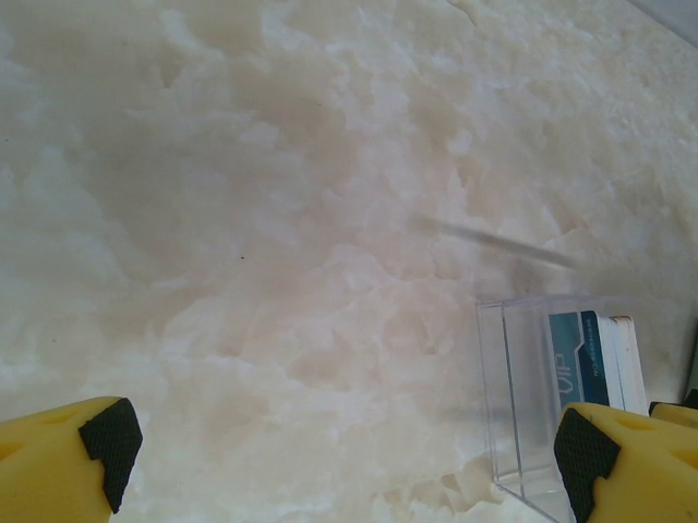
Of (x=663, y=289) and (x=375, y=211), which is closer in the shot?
(x=375, y=211)

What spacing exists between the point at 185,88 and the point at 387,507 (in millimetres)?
225

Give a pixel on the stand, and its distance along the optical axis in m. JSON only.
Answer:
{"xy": [529, 380], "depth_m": 0.268}

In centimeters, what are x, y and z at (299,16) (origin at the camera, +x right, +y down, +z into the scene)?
(-2.4, -13.8, 23.7)

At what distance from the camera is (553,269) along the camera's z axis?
0.297 metres

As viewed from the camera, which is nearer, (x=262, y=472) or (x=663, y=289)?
(x=262, y=472)

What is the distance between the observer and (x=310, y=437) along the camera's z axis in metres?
0.199

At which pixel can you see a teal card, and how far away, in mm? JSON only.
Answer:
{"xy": [578, 359], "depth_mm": 236}

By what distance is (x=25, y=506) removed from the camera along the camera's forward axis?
6.3 centimetres

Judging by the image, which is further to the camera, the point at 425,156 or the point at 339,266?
the point at 425,156

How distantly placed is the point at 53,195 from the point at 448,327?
20.3 centimetres

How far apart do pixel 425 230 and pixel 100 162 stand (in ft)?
0.553

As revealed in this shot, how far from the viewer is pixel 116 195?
0.180 metres

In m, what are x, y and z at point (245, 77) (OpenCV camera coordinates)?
(-0.049, -0.095, 0.216)

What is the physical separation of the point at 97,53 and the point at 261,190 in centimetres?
9.1

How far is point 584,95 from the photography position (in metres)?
0.352

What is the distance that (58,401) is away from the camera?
158 millimetres

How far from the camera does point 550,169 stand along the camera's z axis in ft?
1.032

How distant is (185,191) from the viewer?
19.3 cm
